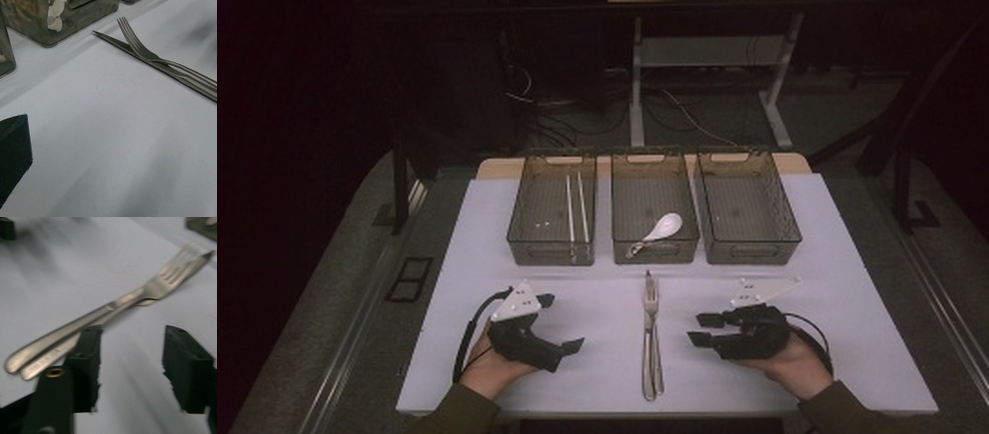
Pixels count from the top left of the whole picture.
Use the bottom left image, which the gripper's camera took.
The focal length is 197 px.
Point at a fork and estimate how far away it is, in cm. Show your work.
Pixel: (160, 287)
Edge pixels: (12, 373), (205, 252)
Size in the image = sqrt((205 - 12)^2 + (373 - 252)^2) = 228 px
Actual size ≈ 22.3 cm
Distance = focal length * actual size / size in the image = 197 * 22.3 / 228 = 19.3 cm
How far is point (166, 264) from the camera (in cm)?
20.4
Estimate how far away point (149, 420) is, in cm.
13.2
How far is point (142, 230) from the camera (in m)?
0.253
